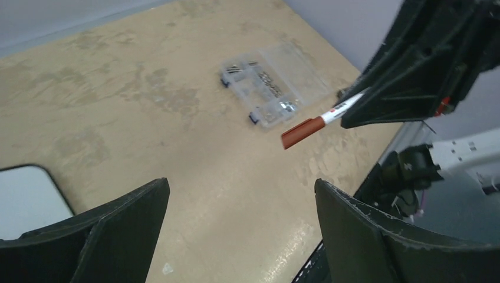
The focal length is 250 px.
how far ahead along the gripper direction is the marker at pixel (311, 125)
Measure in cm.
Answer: 7.5 centimeters
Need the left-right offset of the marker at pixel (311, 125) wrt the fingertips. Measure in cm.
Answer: 5.7 centimeters to the right
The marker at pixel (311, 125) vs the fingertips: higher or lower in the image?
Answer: higher
